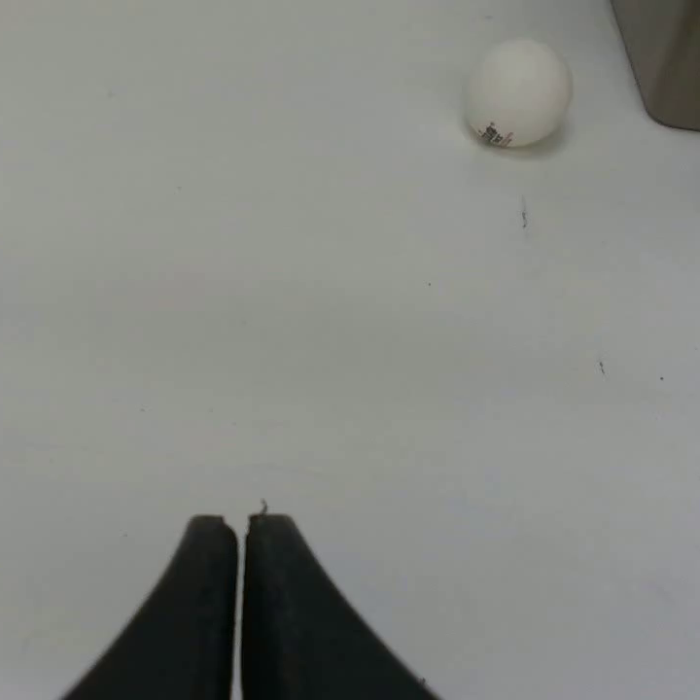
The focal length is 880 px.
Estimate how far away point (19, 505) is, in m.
0.24
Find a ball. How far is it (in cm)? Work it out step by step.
Location: (516, 105)
Opposite edges: (518, 39), (518, 146)
Apparent size = 146 - 39 = 107 px
Physical size ~ 3.9 cm
Distance from the camera = focal length * physical size / apparent size = 880 * 3.9 / 107 = 32.1 cm
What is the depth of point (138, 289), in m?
0.29
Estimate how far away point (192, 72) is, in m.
0.36
